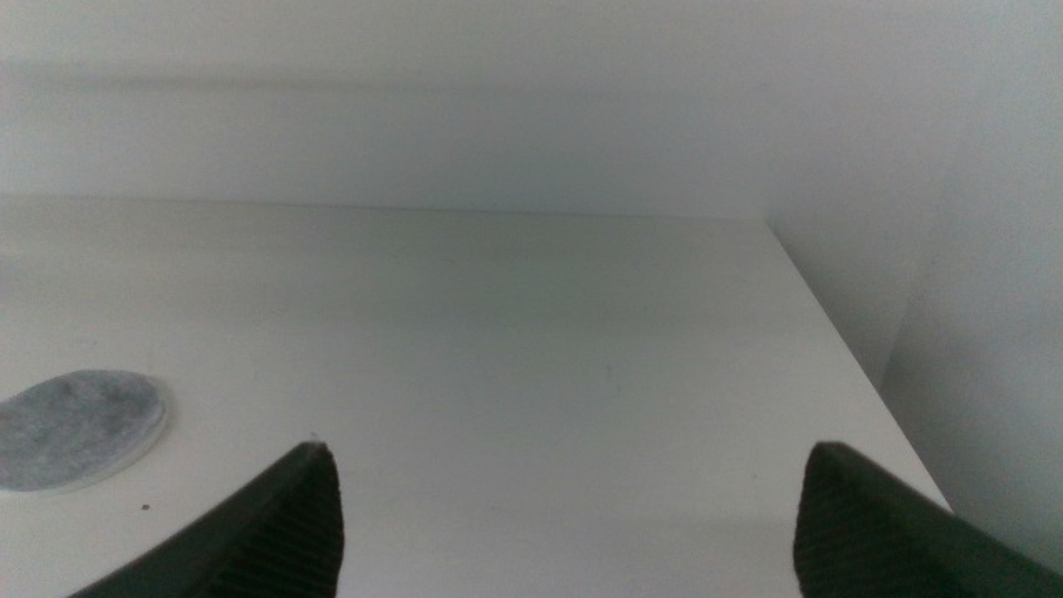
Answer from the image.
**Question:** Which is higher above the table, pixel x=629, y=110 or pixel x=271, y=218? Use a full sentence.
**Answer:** Of pixel x=629, y=110 and pixel x=271, y=218, pixel x=629, y=110 is higher.

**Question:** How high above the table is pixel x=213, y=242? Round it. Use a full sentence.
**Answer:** Pixel x=213, y=242 is 0 cm above the table.

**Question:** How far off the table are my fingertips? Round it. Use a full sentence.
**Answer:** The fingertips are 16 cm off the table.

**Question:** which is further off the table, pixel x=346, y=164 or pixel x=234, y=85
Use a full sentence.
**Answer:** The one that's higher is pixel x=234, y=85.

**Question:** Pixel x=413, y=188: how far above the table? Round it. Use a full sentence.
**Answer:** Pixel x=413, y=188 is 2 cm above the table.

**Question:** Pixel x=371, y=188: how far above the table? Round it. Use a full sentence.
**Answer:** Relative to the table, the height of pixel x=371, y=188 is 2 cm.

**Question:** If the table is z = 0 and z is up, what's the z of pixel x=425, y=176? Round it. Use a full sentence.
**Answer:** Pixel x=425, y=176 is 3 cm above the table.

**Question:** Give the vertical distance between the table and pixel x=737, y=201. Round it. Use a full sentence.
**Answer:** Relative to the table, the height of pixel x=737, y=201 is 2 cm.

